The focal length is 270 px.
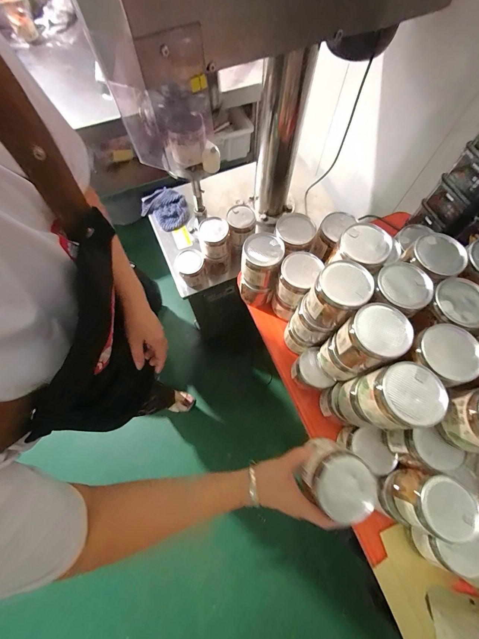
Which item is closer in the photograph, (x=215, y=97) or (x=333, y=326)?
(x=333, y=326)

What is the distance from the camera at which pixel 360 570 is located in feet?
3.792

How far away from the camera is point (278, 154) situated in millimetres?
802

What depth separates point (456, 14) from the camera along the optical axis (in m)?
0.516

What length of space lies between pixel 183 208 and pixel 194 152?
0.305 metres

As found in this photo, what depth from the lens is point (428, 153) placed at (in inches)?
28.63

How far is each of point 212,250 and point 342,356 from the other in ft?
1.520

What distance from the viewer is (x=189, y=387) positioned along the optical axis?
1310 millimetres

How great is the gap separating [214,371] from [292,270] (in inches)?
37.12

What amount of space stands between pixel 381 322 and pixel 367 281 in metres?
0.069

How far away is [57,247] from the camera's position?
257 mm

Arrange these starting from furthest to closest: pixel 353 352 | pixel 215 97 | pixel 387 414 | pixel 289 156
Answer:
pixel 289 156, pixel 215 97, pixel 353 352, pixel 387 414

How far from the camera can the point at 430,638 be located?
440mm

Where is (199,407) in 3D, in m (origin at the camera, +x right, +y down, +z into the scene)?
(-0.188, 0.412, 1.282)

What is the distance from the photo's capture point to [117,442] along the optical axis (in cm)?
112.2

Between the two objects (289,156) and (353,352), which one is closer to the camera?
(353,352)

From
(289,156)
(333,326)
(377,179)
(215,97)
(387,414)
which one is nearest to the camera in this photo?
(387,414)

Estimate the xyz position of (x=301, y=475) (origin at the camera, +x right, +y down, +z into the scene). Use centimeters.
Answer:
(8.6, 21.7, 38.0)

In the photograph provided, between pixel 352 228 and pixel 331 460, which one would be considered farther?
pixel 352 228

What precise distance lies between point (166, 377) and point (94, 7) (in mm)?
1177

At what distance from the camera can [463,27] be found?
0.518m

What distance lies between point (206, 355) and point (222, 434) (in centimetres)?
38.1

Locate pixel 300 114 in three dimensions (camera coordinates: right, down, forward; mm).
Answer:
(152, -514, 685)
